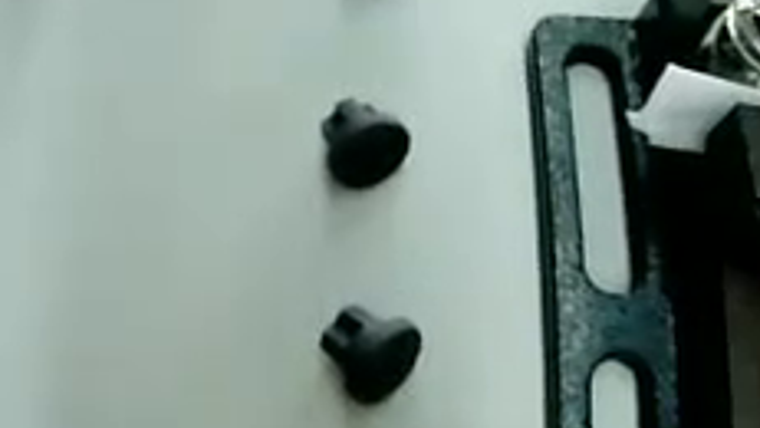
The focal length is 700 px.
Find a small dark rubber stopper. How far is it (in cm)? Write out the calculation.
Pixel: (376, 350)
Endpoints: (338, 316), (403, 382)
Size in pixels = √((403 - 338)² + (382 - 316)²) = 93 px
Physical size ≈ 1.8 cm
Depth = focal length · physical size / size in pixels = 700 · 1.8 / 93 = 13.5 cm
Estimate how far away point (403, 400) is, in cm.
14.0
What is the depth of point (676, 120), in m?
0.118
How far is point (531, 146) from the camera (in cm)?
15.5
